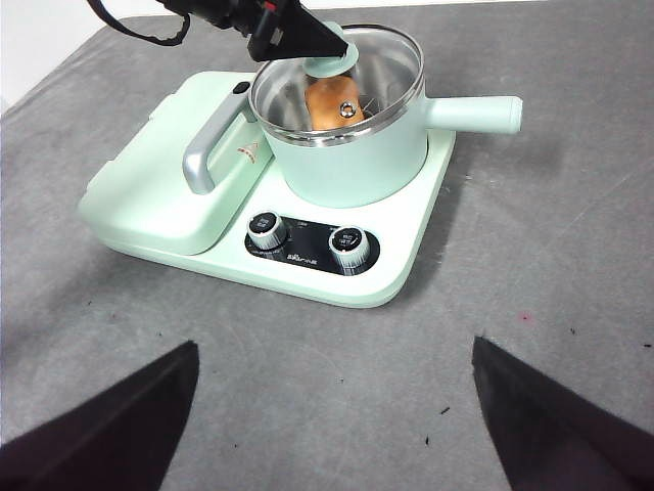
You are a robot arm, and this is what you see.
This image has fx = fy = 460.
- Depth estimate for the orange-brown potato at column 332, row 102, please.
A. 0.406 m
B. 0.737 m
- A
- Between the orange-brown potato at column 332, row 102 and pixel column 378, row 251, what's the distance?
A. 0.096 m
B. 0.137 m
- B
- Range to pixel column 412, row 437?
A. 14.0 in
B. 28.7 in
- A
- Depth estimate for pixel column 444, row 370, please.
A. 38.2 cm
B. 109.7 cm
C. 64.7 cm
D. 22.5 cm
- A
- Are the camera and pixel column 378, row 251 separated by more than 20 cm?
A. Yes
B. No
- A
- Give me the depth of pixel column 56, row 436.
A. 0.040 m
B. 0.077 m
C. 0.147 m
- B
